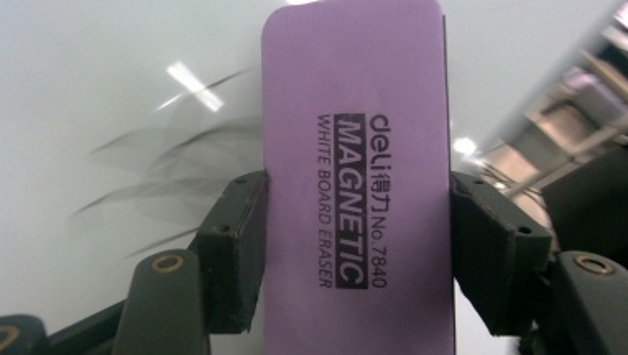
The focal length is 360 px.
How much depth separates the spot at pixel (339, 35) from the spot at pixel (94, 183)? [centimetres] Just the number.
=> 4.8
If you measured from the camera, would the purple eraser or the spot at pixel (104, 22) be closer?
=> purple eraser
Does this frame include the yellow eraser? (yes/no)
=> no
